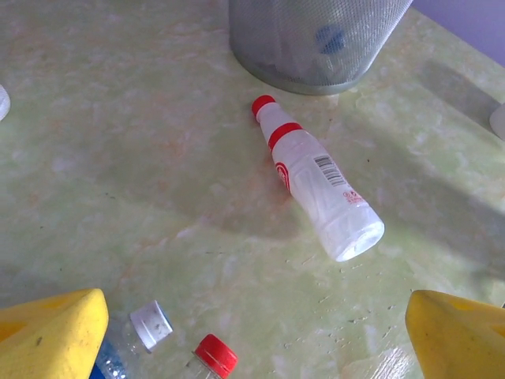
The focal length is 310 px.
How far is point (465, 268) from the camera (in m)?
0.321
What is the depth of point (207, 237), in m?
0.302
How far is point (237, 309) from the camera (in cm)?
27.4
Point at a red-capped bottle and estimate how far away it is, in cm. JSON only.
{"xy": [319, 185], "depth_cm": 28.6}
